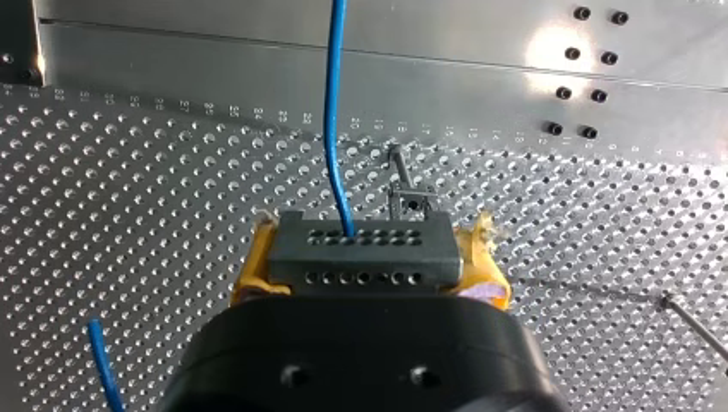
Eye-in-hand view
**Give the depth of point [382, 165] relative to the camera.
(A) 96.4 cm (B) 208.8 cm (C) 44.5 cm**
C

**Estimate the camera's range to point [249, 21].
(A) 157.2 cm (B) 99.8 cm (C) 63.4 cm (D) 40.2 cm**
D

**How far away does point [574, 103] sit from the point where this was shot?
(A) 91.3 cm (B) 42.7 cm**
B

